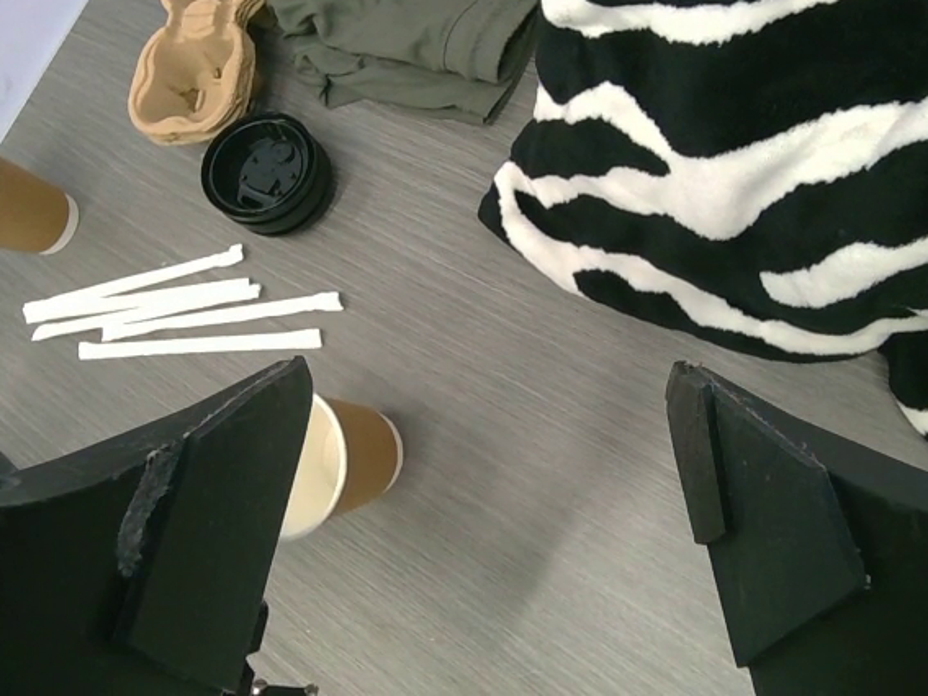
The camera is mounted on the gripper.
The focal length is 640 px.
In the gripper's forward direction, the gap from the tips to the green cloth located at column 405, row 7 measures 42.0 centimetres.
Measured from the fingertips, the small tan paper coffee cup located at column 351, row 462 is 23.6 centimetres away.
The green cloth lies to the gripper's left.
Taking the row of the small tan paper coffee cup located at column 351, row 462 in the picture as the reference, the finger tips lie above it.
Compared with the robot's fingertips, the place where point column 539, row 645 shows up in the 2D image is lower.
